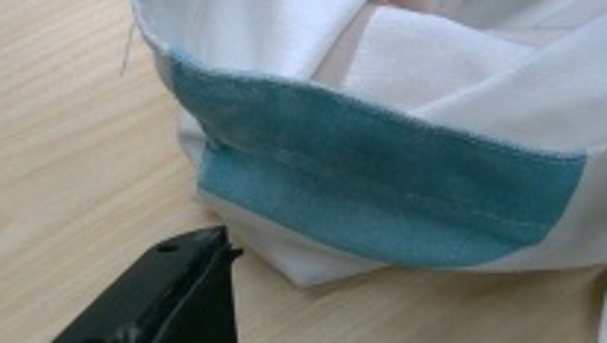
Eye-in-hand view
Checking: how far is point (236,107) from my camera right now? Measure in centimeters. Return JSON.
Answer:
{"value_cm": 14.5}
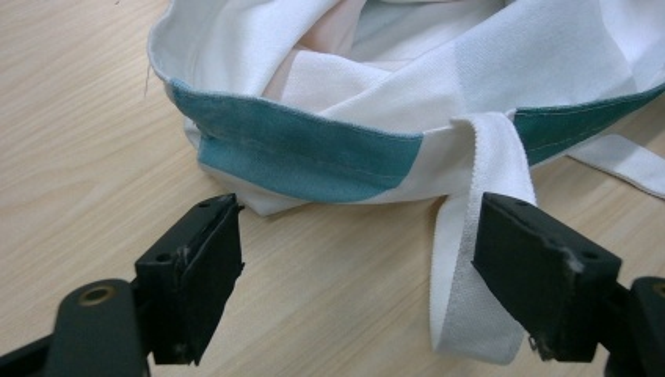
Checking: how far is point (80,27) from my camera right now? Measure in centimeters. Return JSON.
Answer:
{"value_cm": 26.6}
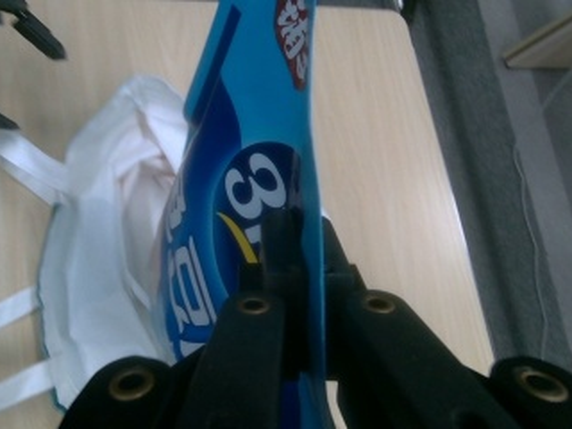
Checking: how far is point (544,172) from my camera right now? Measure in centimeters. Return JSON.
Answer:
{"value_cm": 161.1}
